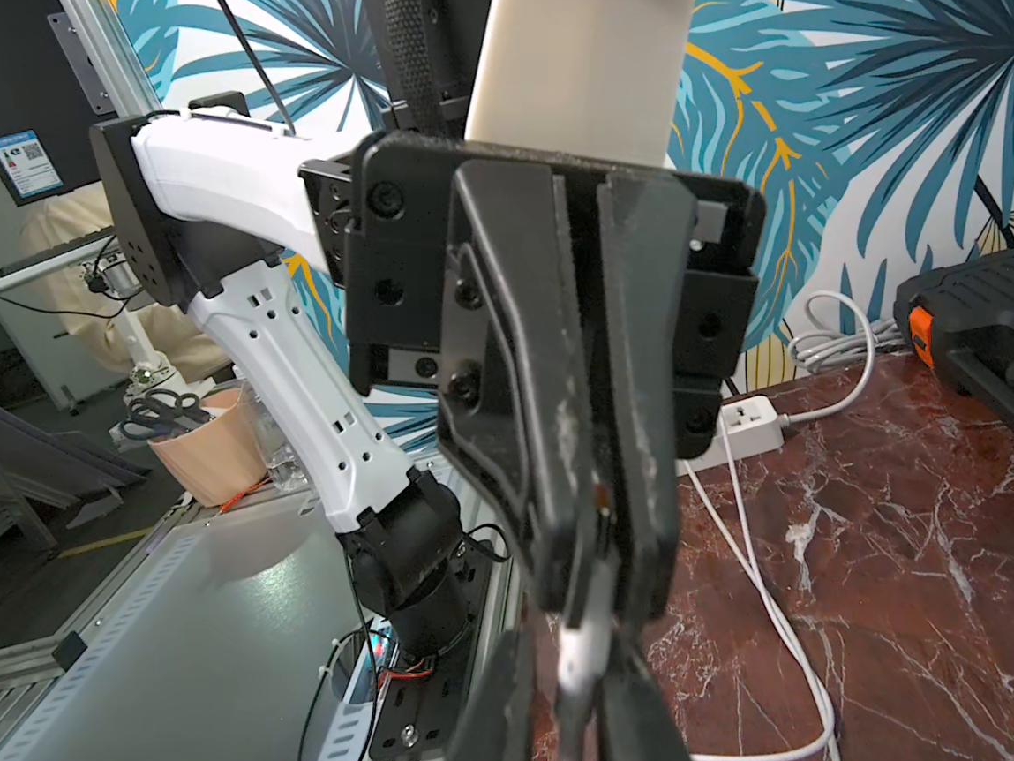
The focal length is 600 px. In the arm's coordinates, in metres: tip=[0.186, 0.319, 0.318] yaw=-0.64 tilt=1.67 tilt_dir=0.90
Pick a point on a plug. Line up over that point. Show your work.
Plug: at (586, 657)
Spot straight below the gripper: (565, 659)
Gap right in the picture ~ 0.008 m
Gap up in the picture ~ -0.015 m
Picture right, in the arm's axes = (cos(yaw), sin(yaw)) = (cos(-0.64), sin(-0.64)) = (0.802, -0.597)
Picture up, in the arm's axes = (-sin(yaw), cos(yaw)) = (0.597, 0.802)
Move = gap right * picture right + gap up * picture up = 0.008 * (0.802, -0.597) + (-0.015) * (0.597, 0.802) = (-0.003, -0.017) m
Target = tip + move = (0.186, 0.319) + (-0.003, -0.017) = (0.183, 0.302) m
Distance to move = sqrt((-0.003)**2 + (-0.017)**2) = 0.017 m
Lined up to begin with (within 0.02 m)? 0.017 < 0.02, so yes
